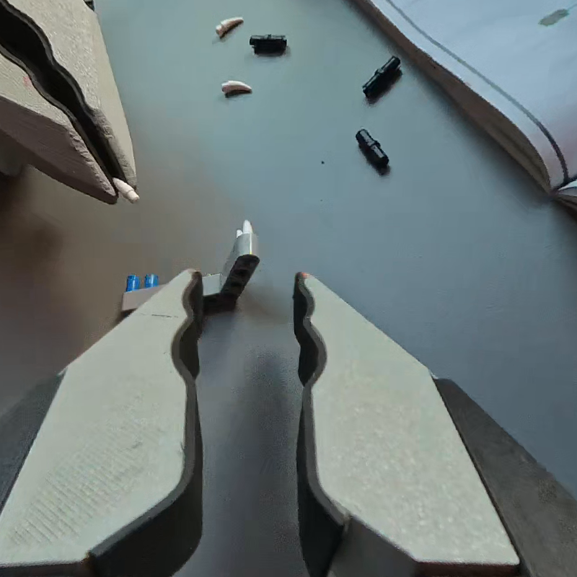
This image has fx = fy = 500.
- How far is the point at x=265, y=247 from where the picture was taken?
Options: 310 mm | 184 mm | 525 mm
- 184 mm
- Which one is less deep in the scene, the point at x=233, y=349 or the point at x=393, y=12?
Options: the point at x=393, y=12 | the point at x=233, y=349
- the point at x=233, y=349
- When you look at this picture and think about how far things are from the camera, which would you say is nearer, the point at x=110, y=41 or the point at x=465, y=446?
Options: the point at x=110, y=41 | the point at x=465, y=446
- the point at x=465, y=446
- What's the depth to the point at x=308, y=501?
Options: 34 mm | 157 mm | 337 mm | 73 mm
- 73 mm
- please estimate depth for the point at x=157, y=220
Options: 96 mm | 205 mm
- 205 mm
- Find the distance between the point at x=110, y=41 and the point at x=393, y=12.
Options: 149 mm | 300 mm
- 149 mm
